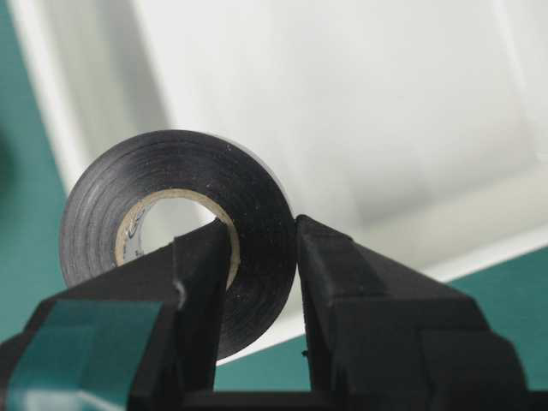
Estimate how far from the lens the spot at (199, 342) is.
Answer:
Roughly 0.116m.
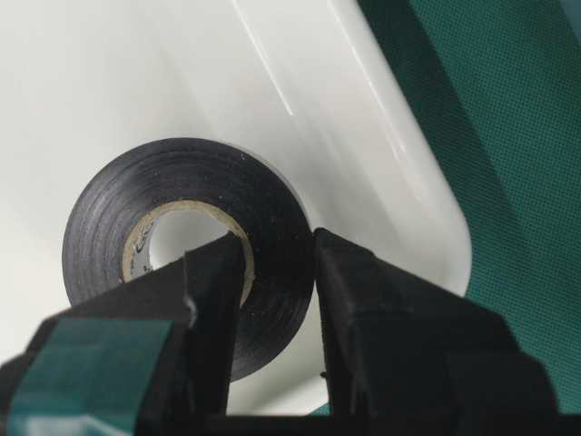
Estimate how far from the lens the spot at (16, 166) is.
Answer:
Roughly 0.206m.
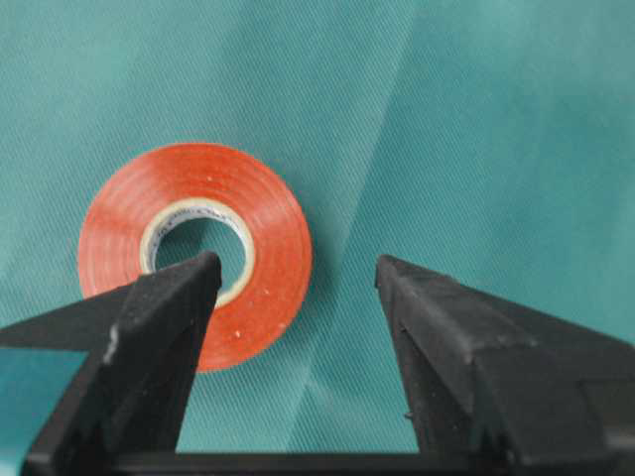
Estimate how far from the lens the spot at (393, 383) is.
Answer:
Roughly 0.225m.
